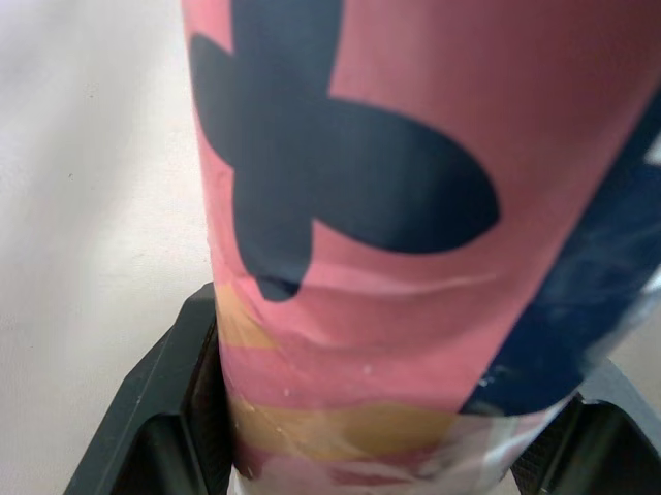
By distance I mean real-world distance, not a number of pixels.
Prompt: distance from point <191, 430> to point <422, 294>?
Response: My estimate is 39 mm.

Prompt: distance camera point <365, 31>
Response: That's 43 mm.

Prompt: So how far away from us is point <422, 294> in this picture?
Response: Around 53 mm.

